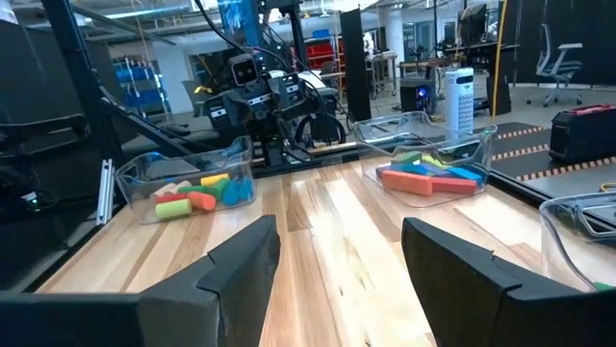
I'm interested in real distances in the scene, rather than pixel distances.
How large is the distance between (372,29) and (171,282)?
588.6cm

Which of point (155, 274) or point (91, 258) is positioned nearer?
point (155, 274)

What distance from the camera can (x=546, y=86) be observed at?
5267mm

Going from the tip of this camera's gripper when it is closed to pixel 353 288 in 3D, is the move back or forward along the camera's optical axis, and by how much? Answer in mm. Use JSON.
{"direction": "forward", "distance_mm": 241}

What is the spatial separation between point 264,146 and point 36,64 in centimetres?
255.9

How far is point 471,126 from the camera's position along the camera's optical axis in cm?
212.5

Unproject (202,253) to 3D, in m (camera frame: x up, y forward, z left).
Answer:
(-0.115, 0.468, 0.170)

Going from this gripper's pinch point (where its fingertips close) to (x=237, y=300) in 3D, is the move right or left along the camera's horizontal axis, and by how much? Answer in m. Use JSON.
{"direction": "left", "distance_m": 0.028}

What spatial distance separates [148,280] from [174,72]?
498.6 cm

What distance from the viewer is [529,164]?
2922 mm

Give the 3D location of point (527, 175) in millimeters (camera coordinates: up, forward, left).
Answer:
(4, 2713, -1865)

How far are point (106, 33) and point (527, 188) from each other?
5.571 meters

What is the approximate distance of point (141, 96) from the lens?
4642mm

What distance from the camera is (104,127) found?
0.662 metres

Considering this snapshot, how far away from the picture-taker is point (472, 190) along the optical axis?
51.8cm

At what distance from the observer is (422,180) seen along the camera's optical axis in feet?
1.769

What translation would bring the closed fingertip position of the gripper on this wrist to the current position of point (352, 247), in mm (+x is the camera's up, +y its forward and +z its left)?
(-79, 320, -41)

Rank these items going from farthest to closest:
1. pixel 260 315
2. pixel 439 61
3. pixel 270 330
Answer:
pixel 439 61 > pixel 270 330 > pixel 260 315

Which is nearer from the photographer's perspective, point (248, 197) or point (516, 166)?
point (248, 197)

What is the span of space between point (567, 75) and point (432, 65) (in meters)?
2.102

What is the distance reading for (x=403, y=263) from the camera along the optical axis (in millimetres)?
380

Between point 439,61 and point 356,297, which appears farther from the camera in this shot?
point 439,61

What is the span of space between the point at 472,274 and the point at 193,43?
5.387 m

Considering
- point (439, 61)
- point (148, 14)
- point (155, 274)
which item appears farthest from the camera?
point (439, 61)

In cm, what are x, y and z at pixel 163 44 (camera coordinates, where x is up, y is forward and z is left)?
(194.8, 458.9, 225.8)

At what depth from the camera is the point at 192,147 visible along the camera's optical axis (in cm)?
105.6

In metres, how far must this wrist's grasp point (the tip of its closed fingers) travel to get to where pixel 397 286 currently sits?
0.268
